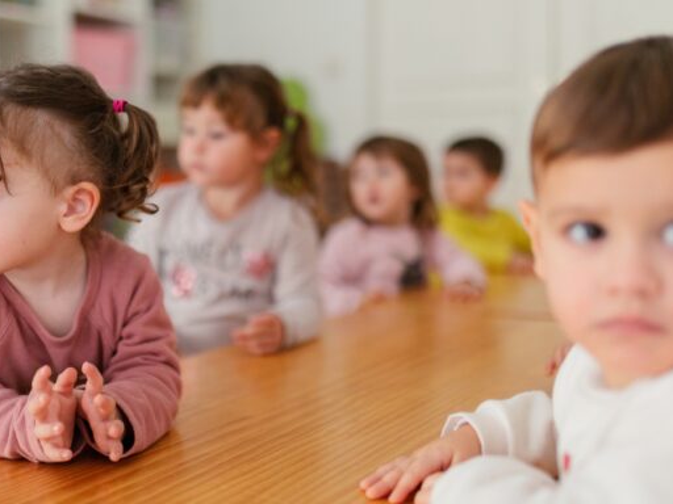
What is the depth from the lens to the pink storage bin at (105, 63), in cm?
344.1
